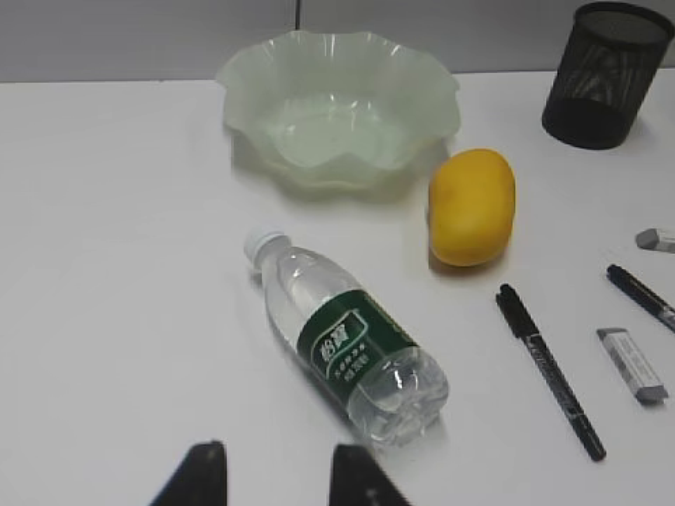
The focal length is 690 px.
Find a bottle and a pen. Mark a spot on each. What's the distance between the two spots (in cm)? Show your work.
Bottle: pixel (391, 388), depth: about 38.2 cm
Pen: pixel (516, 314), depth: about 47.6 cm
Offset in the image plane: about 11.1 cm
Depth offset = 47.6 - 38.2 = 9.4 cm
Distance = sqrt(offset in the image plane^2 + depth offset^2) = sqrt(11.1^2 + 9.4^2) = 14.5 cm
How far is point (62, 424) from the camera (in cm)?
41.3
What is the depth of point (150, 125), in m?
0.642
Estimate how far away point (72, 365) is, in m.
0.444
